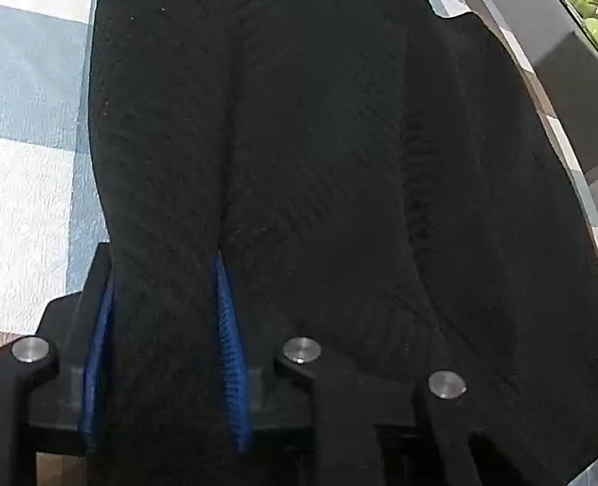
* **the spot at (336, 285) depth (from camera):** 19 centimeters
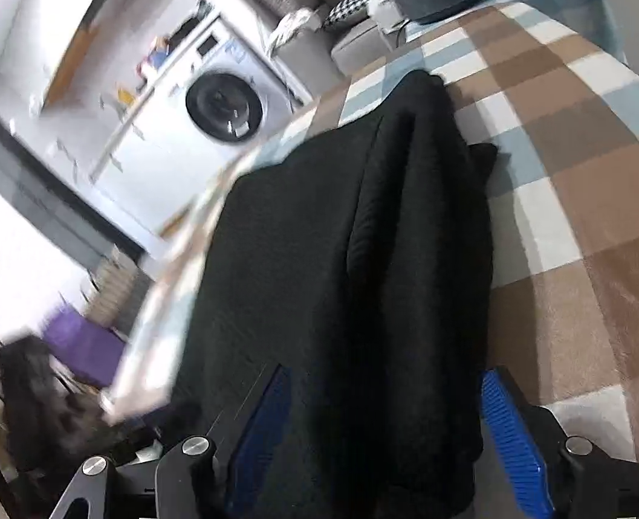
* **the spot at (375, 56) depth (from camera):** 161 centimeters
